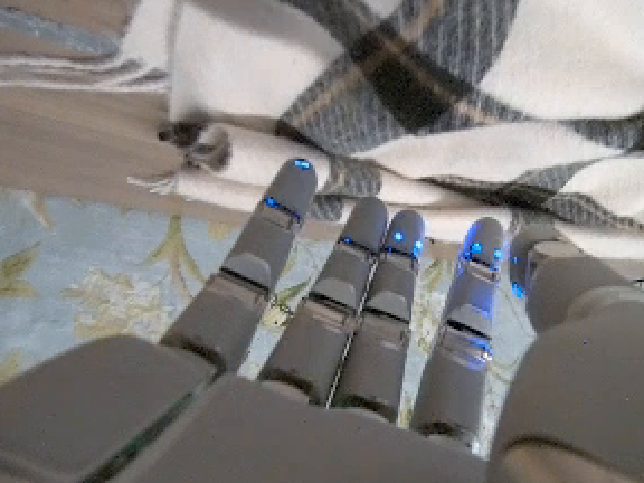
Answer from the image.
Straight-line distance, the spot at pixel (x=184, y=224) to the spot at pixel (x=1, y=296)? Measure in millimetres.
around 154 mm

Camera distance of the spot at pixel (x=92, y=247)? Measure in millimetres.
around 482 mm

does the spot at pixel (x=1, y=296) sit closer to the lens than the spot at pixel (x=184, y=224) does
yes

